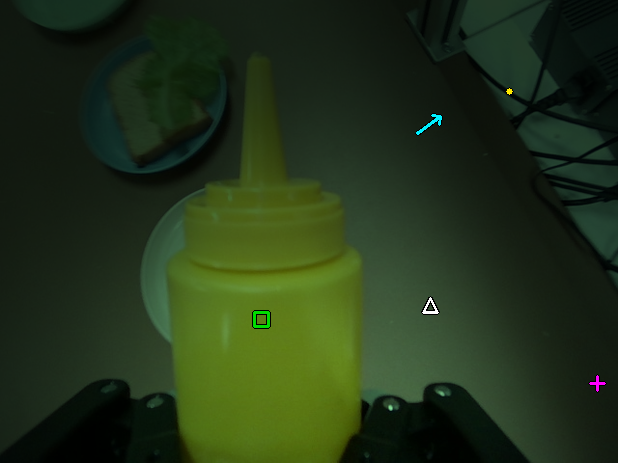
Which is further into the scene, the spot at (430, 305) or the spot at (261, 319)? the spot at (430, 305)
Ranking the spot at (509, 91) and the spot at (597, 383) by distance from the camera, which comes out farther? the spot at (509, 91)
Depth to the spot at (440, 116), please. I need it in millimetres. 444 millimetres
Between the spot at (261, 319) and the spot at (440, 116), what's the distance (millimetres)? 432 millimetres
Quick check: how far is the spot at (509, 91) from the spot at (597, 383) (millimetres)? 329 millimetres
